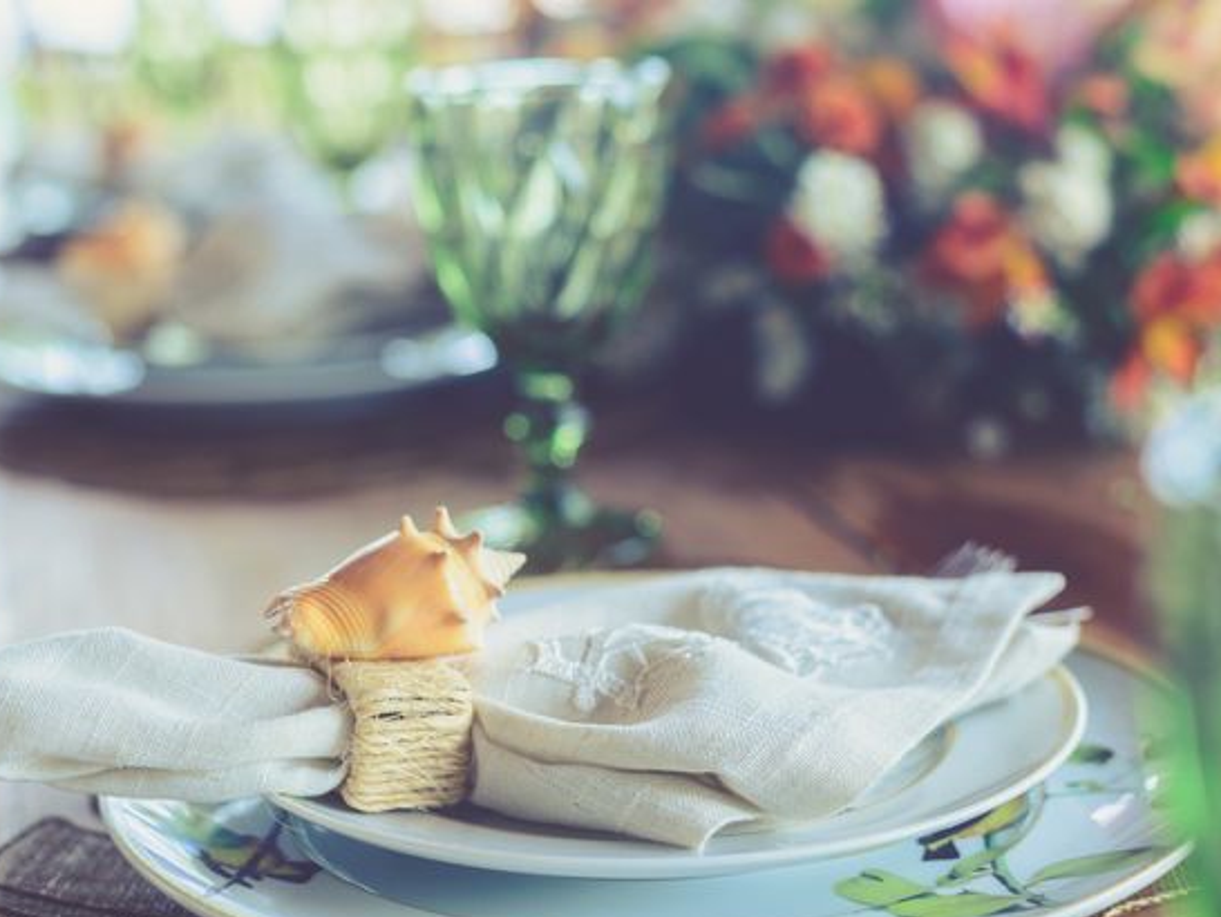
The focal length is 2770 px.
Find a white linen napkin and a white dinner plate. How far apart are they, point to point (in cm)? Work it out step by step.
White linen napkin: at (555, 703), depth ≈ 66.2 cm
White dinner plate: at (703, 913), depth ≈ 62.4 cm
Offset in the image plane ≈ 5.6 cm
Depth offset = 66.2 − 62.4 = 3.8 cm
Straight-line distance = √(offset in the image plane² + depth offset²) = √(5.6² + 3.8²) = 6.8 cm
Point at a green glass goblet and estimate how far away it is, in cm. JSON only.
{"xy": [544, 260], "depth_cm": 103.9}
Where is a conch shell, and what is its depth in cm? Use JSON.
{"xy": [399, 598], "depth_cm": 65.8}
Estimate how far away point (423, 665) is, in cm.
65.4
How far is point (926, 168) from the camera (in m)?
1.257
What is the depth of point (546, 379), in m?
1.065
